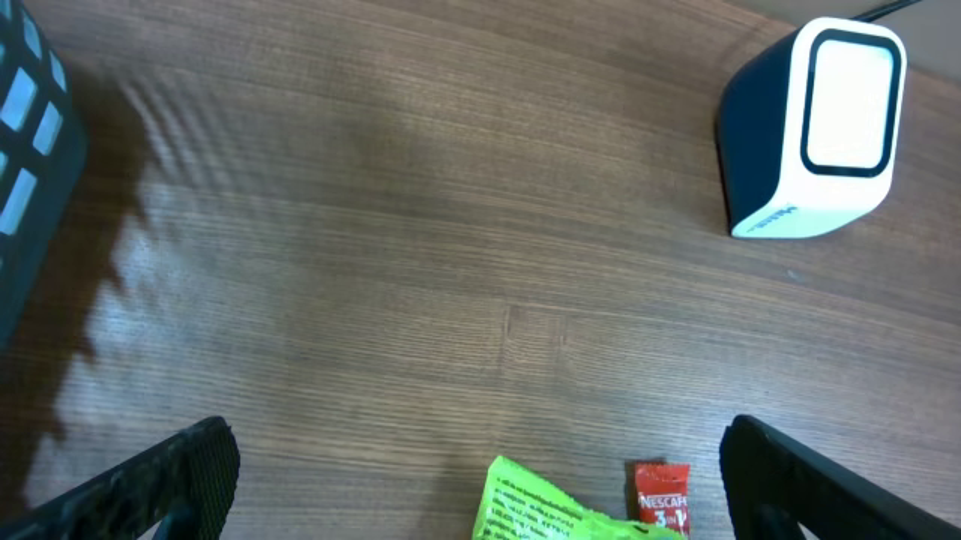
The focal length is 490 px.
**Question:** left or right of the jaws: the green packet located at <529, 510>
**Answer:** right

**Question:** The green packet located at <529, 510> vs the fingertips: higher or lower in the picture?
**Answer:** lower

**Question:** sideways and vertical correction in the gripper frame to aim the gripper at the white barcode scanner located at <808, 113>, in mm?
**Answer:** right 196 mm; up 30 mm

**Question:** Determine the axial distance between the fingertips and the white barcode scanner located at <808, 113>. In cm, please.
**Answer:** approximately 23.2 cm

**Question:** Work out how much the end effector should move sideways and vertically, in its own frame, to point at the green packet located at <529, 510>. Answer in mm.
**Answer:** right 24 mm; down 145 mm

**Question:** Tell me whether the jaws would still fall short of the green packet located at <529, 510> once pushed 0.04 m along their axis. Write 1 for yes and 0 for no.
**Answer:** 1

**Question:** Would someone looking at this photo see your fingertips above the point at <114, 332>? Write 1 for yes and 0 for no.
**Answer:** 0

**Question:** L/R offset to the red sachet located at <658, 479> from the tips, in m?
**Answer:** right 0.105 m

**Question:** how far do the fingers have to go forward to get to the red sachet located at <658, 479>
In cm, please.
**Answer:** approximately 13.4 cm

